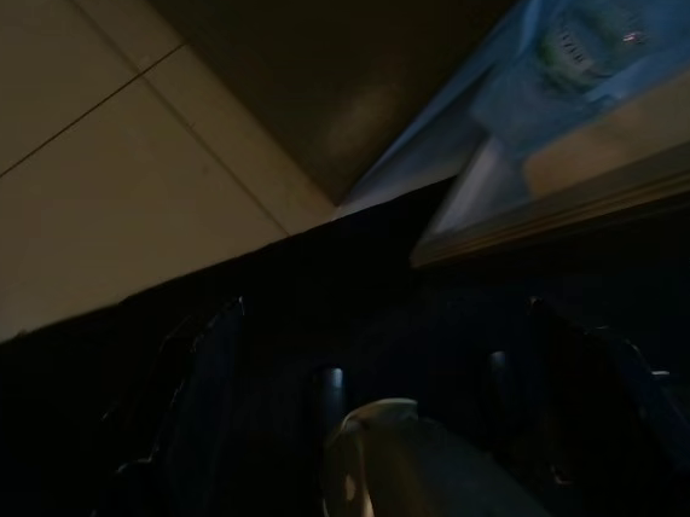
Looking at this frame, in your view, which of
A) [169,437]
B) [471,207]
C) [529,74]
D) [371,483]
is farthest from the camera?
[471,207]

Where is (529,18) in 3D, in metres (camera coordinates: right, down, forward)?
(0.115, -0.149, 0.294)

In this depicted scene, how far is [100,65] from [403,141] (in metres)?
0.506

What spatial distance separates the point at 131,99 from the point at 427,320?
550mm

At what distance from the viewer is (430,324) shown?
731 millimetres

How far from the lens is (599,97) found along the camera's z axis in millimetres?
314

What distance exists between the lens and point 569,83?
0.323m

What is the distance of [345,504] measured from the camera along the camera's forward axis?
0.942ft

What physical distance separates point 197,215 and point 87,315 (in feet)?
0.660

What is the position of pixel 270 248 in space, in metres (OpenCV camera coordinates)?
(-0.109, -0.015, 0.709)

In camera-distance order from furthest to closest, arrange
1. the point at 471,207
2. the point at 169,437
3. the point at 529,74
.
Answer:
the point at 471,207, the point at 529,74, the point at 169,437

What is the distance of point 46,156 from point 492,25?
641mm

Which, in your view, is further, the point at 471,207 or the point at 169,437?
the point at 471,207

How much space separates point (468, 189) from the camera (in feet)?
2.018

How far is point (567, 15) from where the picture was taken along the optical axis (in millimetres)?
290

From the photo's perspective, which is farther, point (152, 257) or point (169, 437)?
point (152, 257)

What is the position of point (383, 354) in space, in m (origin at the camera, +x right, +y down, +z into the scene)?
(0.058, 0.142, 0.712)

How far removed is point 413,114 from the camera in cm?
42.5

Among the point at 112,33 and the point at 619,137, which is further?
the point at 112,33

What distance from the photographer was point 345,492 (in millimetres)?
290

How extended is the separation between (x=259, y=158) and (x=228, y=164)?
45mm

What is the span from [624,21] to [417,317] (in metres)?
0.511

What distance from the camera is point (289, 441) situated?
0.673 m
